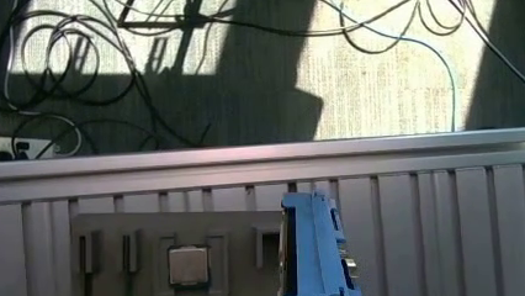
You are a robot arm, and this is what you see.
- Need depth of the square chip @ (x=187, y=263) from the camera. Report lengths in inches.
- about 16.8 in
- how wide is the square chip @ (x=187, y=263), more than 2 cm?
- yes
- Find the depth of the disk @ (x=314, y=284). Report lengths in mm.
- about 149 mm
